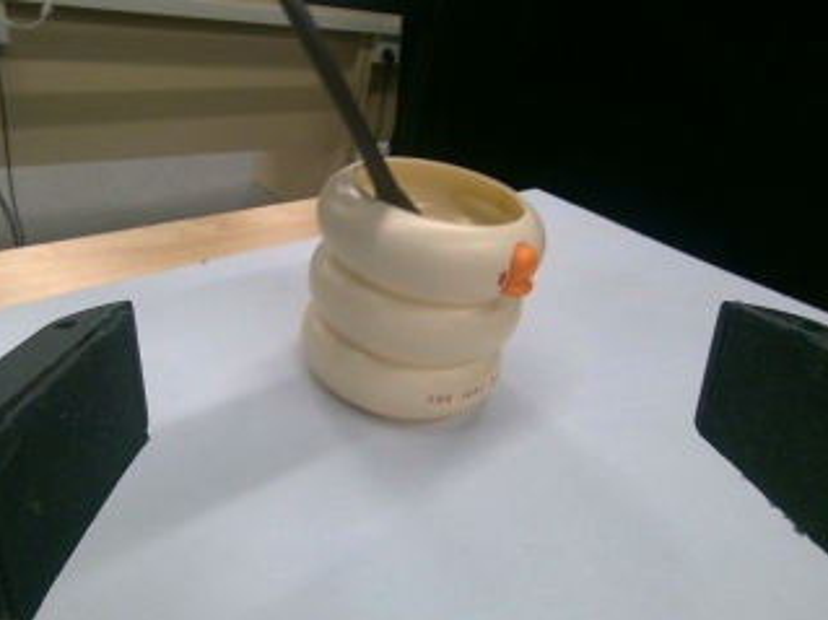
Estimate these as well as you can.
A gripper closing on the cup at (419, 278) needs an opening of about 9.3 centimeters.
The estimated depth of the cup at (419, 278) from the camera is 22.2 centimeters.
